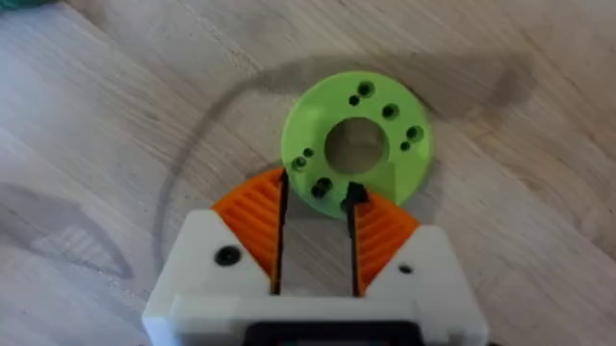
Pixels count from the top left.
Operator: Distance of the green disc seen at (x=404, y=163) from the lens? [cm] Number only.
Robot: 20.5
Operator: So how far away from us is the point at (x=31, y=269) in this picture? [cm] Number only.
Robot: 24.8
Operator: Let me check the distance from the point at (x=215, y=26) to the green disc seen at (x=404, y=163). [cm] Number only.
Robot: 13.9
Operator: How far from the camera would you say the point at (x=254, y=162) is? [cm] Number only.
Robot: 22.7
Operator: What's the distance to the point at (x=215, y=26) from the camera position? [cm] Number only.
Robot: 21.1
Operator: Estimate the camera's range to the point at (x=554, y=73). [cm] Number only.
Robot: 21.1
